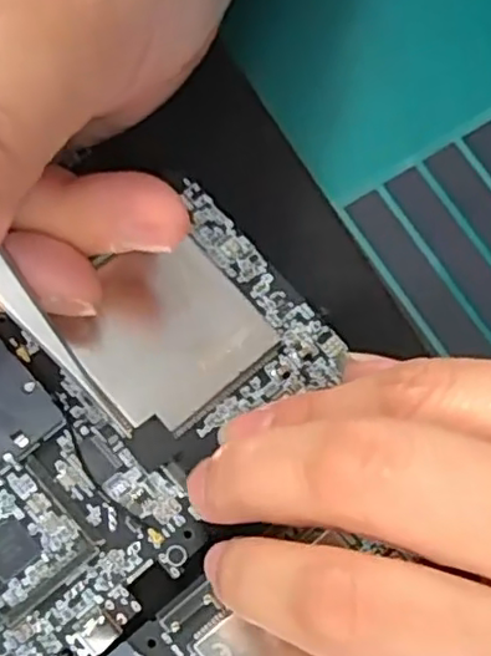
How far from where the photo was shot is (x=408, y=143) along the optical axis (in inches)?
8.60

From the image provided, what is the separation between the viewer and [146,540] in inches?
6.18

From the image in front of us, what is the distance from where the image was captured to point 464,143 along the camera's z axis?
219mm

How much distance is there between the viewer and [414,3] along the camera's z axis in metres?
0.232

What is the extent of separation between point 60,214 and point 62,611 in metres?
0.082

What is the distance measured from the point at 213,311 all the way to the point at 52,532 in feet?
0.207

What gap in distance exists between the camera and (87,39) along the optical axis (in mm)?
128

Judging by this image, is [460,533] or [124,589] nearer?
[460,533]

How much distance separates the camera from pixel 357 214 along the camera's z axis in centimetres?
21.1

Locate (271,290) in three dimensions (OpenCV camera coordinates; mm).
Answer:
(5, -8, 184)

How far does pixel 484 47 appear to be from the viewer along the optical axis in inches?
9.11

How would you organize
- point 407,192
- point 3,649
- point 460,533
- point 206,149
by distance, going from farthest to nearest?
point 407,192
point 206,149
point 3,649
point 460,533

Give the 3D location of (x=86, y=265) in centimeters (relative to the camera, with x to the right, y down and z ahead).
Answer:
(-3.3, -1.2, 15.5)

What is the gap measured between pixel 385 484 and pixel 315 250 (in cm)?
9.1

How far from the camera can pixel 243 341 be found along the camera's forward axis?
0.577 ft

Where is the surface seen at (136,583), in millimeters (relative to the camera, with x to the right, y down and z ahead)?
(-24, 56, 154)

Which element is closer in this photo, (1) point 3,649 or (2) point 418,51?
(1) point 3,649

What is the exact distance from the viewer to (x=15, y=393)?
0.159 m

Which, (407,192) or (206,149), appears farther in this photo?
(407,192)

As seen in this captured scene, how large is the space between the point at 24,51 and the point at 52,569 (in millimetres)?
98

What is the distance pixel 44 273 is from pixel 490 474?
9.0 centimetres

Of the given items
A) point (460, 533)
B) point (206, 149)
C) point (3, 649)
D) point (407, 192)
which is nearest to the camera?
point (460, 533)

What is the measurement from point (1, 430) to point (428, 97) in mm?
146
